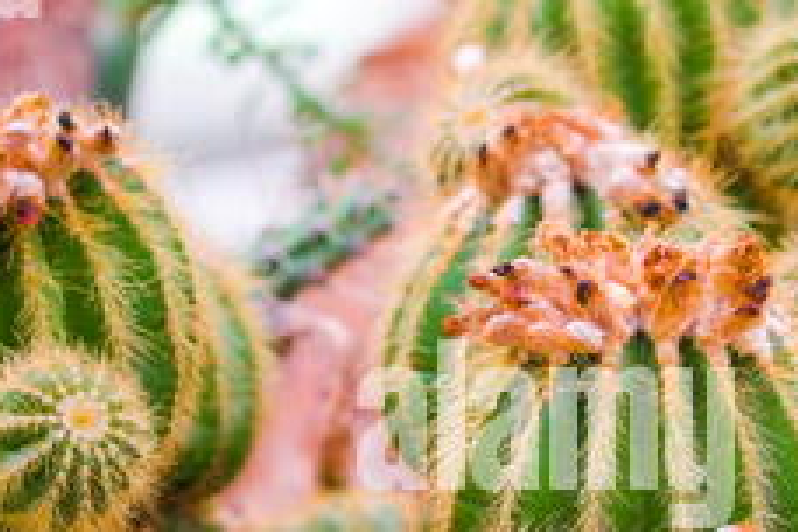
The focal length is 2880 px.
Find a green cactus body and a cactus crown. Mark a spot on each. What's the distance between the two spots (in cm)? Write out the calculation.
Green cactus body: pixel (635, 418), depth ≈ 70.8 cm
Cactus crown: pixel (621, 295), depth ≈ 71.3 cm
Difference in the image plane ≈ 3.1 cm
Depth difference = 71.3 − 70.8 = 0.5 cm
Distance = √(difference in the image plane² + depth difference²) = √(3.1² + 0.5²) = 3.1 cm
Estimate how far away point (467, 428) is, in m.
0.745
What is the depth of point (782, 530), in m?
0.732
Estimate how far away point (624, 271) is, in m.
0.719
